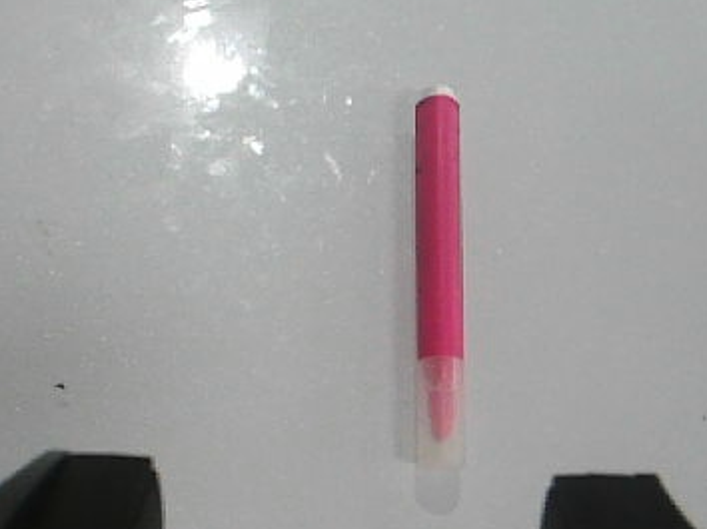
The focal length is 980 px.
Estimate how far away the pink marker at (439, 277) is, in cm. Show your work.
Real span ≈ 12.8 cm
Opposite edges: (439, 88), (439, 466)
Span in the image = 466 − 88 = 378 px
Distance = focal length × real span ÷ span in the image = 980 × 12.8 ÷ 378 = 33.2 cm
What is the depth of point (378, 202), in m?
0.339
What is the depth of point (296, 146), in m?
0.341
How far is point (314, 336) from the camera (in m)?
0.323
